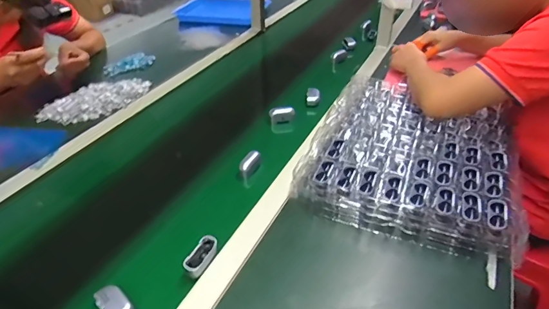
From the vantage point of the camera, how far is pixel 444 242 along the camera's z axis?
1.921ft

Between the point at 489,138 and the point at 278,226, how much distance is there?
465 mm

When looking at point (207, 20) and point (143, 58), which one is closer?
point (143, 58)

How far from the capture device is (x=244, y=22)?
1405 mm

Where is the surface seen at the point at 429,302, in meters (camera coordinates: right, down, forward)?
(0.204, 0.195, 0.522)

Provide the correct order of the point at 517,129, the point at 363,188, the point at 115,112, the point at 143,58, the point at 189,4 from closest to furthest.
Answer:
the point at 363,188, the point at 517,129, the point at 115,112, the point at 143,58, the point at 189,4

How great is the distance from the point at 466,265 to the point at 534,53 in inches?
15.04

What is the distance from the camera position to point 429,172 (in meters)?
0.662

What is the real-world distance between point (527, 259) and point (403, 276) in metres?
0.543

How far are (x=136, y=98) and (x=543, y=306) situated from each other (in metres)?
1.087

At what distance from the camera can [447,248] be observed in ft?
1.924

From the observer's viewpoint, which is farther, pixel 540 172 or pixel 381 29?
pixel 381 29

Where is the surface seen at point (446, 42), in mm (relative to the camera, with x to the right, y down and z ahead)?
(473, -310, 1092)

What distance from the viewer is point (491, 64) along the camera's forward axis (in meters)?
0.712

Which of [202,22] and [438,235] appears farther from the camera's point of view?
[202,22]

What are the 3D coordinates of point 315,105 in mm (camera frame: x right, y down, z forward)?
(99, -118, 961)

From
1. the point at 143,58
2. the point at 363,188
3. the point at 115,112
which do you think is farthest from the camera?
the point at 143,58

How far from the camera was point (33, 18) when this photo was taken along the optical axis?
0.901 meters

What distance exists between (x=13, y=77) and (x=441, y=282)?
960 mm

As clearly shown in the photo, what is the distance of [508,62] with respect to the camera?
0.704 m

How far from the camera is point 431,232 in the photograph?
58.8 cm

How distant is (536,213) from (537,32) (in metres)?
0.407

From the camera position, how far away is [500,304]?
51.1cm
